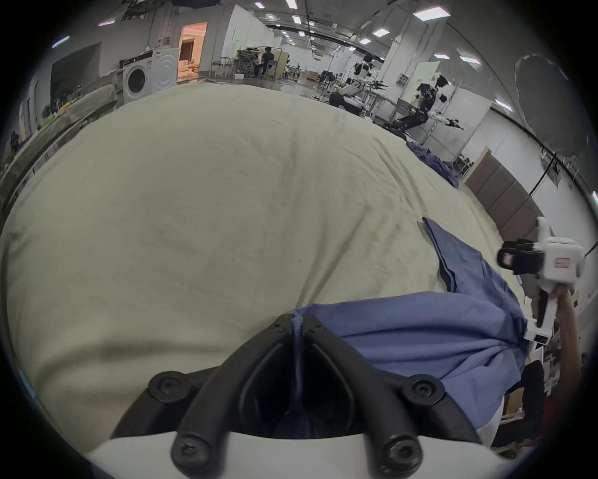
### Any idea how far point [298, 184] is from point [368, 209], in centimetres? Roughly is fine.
Approximately 8 centimetres.

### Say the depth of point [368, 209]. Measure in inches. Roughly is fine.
Approximately 8 inches.

